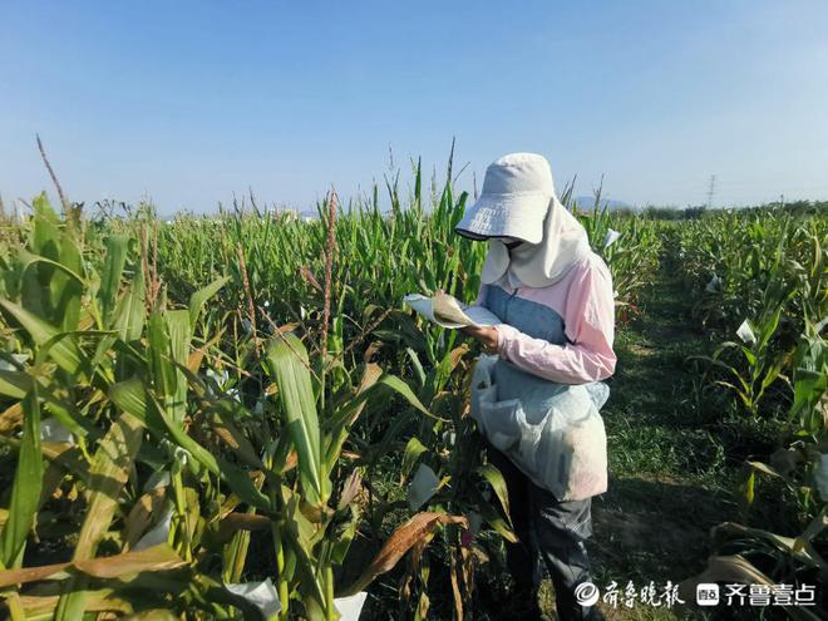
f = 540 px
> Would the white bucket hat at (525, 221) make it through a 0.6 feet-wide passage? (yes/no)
No
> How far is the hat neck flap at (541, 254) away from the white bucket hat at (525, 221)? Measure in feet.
Roughly 0.3 feet
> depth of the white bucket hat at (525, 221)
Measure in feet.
Roughly 4.5 feet
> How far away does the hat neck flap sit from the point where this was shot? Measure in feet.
Roughly 4.6 feet
